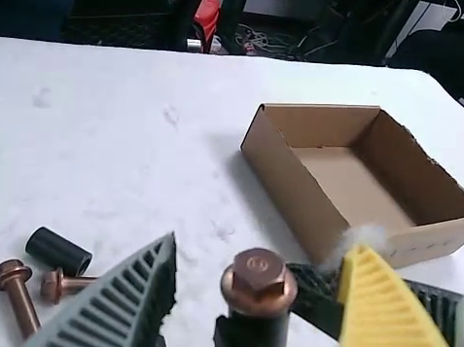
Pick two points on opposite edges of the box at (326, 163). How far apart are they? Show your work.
True size ≈ 16.8 cm
Edges: (269, 105), (422, 260)
Size in pixels = √((422 − 269)² + (260 − 105)²) = 218 px
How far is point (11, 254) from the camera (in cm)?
24.3
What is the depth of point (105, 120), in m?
0.340
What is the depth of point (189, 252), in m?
0.279
